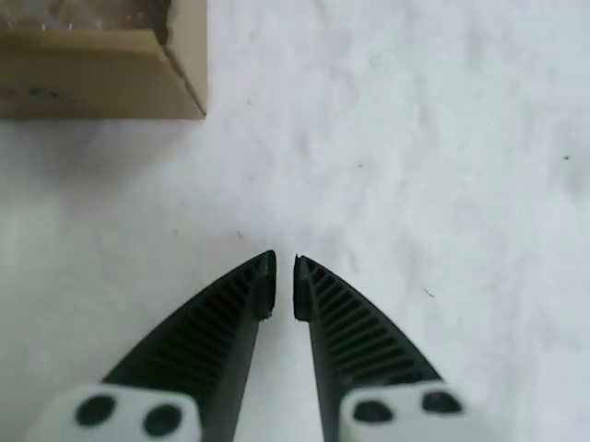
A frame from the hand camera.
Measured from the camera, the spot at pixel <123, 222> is 143 millimeters away.
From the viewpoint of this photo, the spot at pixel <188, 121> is 146 millimeters away.
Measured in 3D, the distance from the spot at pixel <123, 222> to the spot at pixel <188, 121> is 42 millimeters.
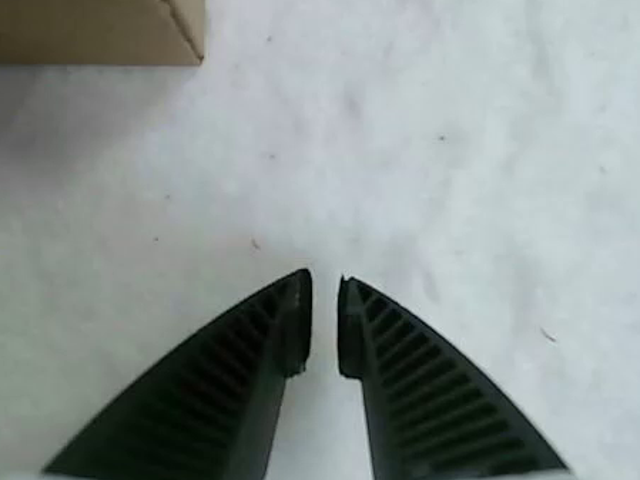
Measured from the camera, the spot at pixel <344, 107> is 148 millimeters away.
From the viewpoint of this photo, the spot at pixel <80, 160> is 147 millimeters away.
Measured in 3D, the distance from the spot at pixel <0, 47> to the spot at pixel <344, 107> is 72 millimeters.
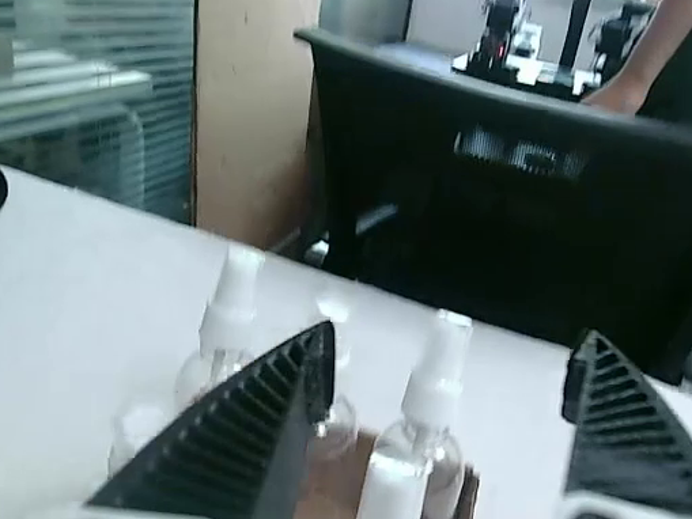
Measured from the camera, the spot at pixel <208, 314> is 277 millimeters away.
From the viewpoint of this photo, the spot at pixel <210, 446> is 95 millimeters away.
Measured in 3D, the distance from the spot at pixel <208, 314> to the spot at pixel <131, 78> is 925 millimeters.
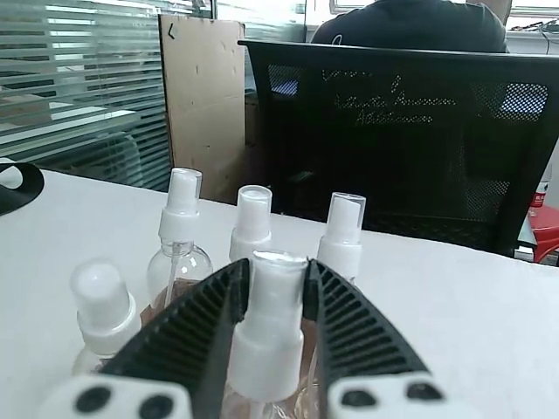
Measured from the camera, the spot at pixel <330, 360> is 90 millimeters away.
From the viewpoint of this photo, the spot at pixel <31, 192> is 564 millimeters away.
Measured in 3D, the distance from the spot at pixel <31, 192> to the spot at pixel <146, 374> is 590 millimeters.
